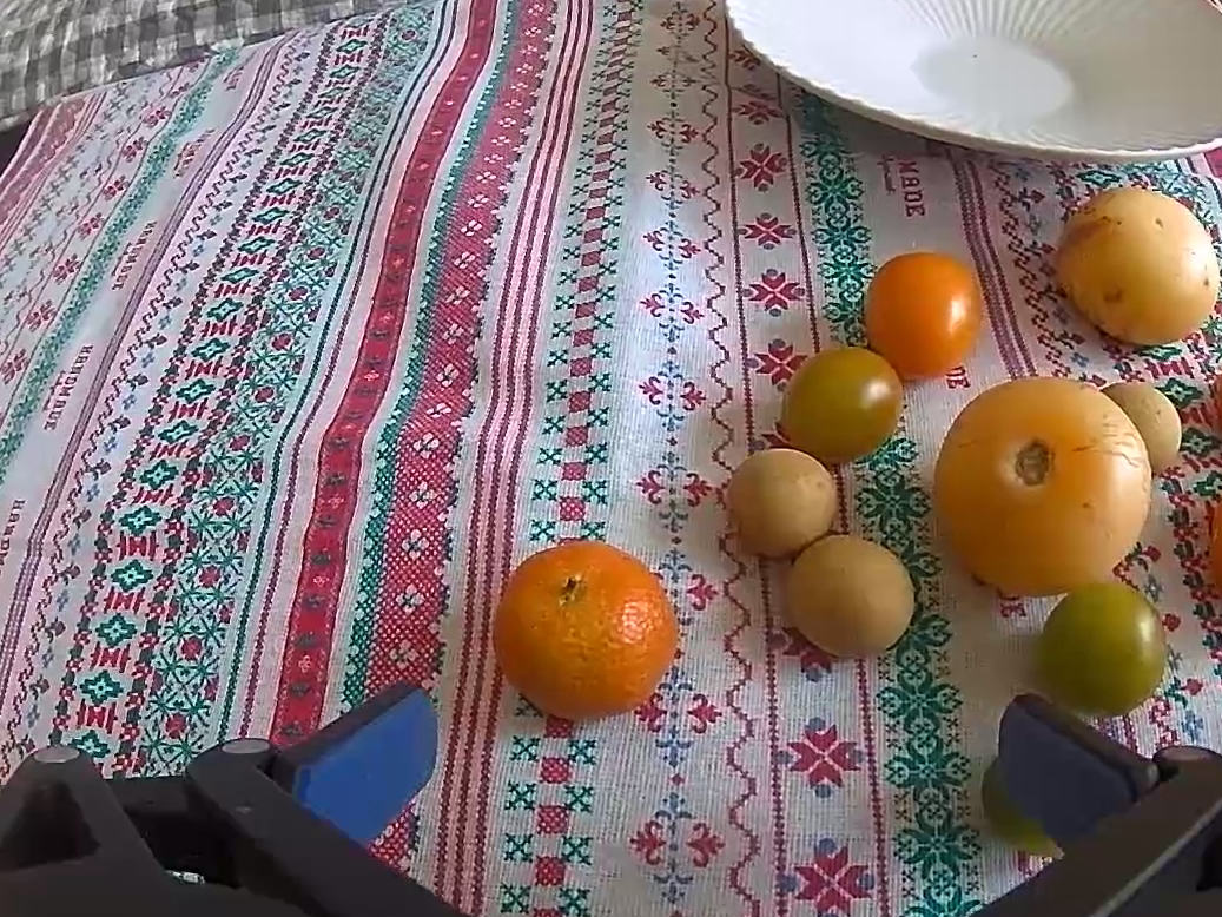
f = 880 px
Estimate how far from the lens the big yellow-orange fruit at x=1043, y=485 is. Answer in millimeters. 178 mm
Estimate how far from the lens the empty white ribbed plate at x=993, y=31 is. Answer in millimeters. 331 mm
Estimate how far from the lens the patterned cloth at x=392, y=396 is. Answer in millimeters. 246 mm
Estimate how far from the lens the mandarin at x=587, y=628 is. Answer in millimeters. 170 mm
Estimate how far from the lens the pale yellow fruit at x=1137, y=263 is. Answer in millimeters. 223 mm
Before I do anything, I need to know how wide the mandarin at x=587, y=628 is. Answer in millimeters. 37 mm
